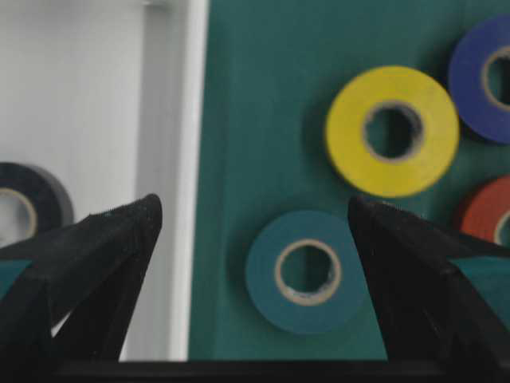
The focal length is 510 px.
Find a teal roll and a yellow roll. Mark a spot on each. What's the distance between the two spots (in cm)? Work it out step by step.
Teal roll: pixel (317, 311), depth ≈ 29.4 cm
Yellow roll: pixel (401, 88), depth ≈ 29.4 cm
Difference in the image plane ≈ 13.8 cm
Depth difference = 29.4 - 29.4 = 0.0 cm
Distance = √(difference in the image plane² + depth difference²) = √(13.8² + 0.0²) = 13.8 cm
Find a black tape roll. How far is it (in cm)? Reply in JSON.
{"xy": [34, 187], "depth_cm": 28.8}
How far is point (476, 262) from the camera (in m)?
0.102
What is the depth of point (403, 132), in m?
0.312
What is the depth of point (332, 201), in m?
0.313
